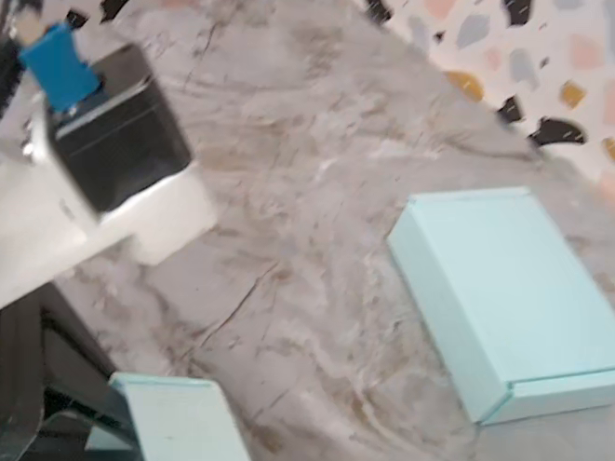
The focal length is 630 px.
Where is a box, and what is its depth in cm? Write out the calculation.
Position in the image: (536, 345)
Opposite edges: (464, 192), (568, 409)
Size in pixels = √((568 - 464)² + (409 - 192)²) = 241 px
Real size ≈ 15.7 cm
Depth = focal length · real size / size in pixels = 630 · 15.7 / 241 = 41.0 cm
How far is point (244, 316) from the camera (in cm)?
42.4
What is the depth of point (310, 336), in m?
0.421
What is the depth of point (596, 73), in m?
0.544
